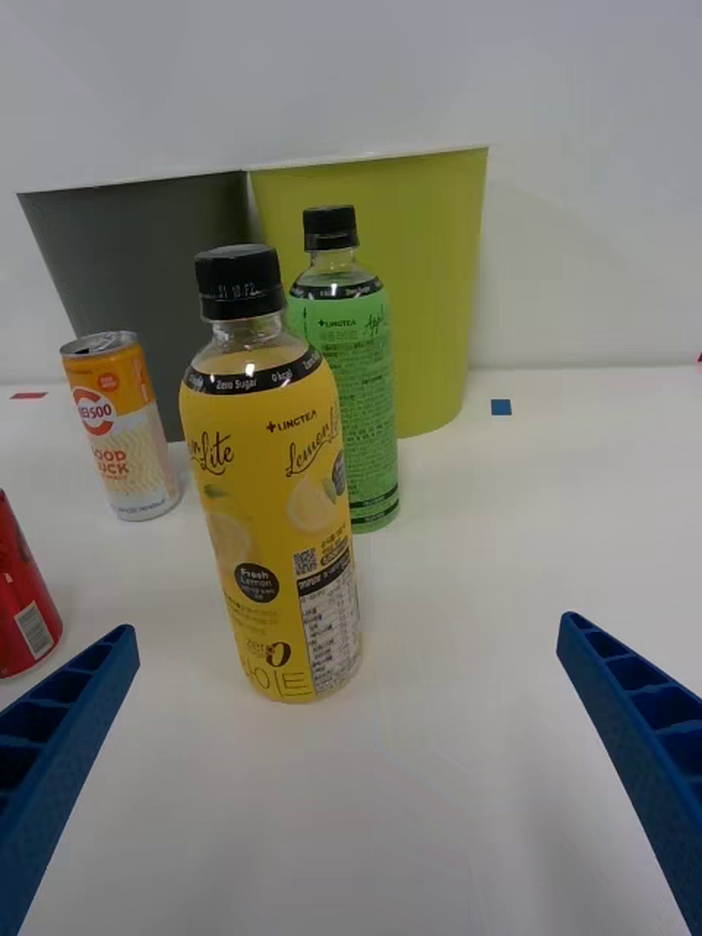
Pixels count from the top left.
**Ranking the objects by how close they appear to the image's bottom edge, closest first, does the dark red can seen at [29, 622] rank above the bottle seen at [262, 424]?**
Yes.

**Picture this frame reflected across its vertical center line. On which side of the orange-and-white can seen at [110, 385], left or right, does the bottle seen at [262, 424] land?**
Left.

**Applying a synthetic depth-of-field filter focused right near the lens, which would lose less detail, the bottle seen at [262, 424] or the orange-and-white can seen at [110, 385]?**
The bottle.

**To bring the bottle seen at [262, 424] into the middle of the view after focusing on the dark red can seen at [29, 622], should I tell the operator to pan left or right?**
Right.

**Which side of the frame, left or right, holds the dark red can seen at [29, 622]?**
Left.

